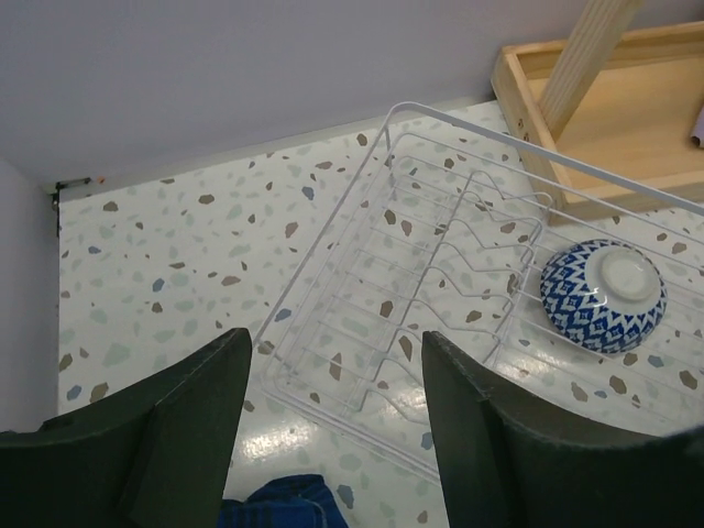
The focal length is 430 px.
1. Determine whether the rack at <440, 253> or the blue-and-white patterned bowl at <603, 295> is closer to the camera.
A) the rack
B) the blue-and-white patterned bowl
B)
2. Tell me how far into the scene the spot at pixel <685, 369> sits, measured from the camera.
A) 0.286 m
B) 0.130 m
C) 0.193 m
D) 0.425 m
D)
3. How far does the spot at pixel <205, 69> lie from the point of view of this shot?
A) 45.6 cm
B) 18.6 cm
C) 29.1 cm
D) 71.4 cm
A)
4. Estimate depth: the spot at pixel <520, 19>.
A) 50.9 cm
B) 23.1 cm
A)
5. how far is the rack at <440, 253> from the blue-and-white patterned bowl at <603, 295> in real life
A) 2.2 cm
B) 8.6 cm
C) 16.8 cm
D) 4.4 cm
C)
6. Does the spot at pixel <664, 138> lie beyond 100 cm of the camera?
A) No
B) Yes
A)
